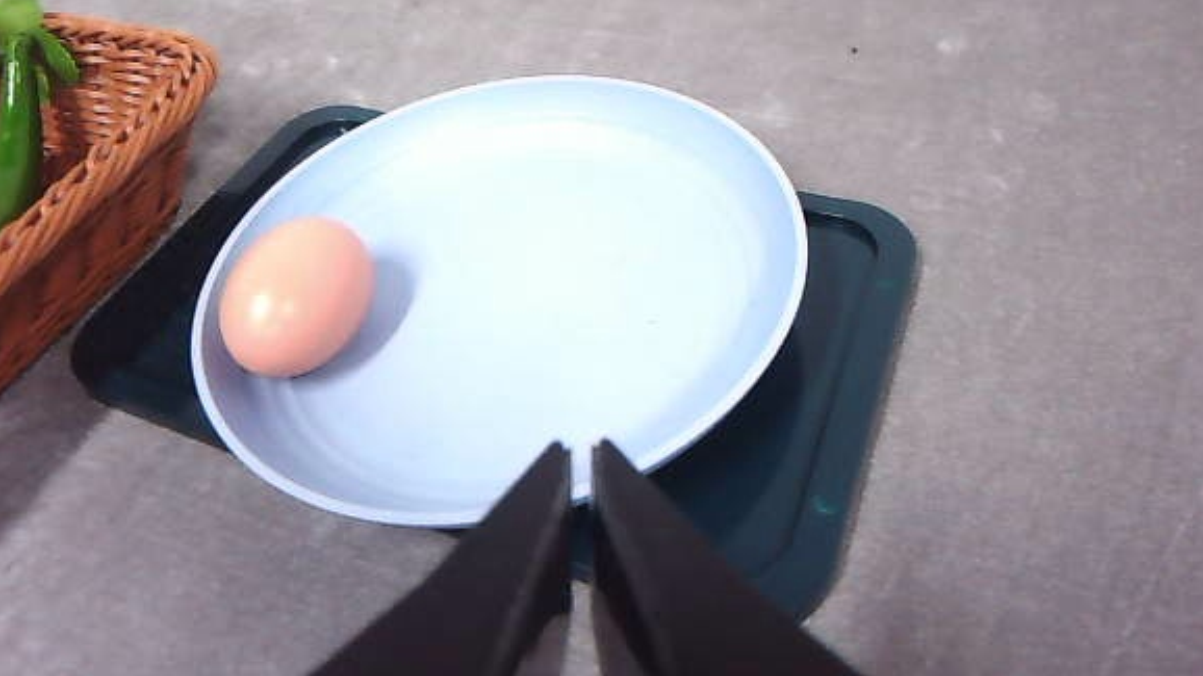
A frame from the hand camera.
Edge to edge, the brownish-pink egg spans five centimetres.
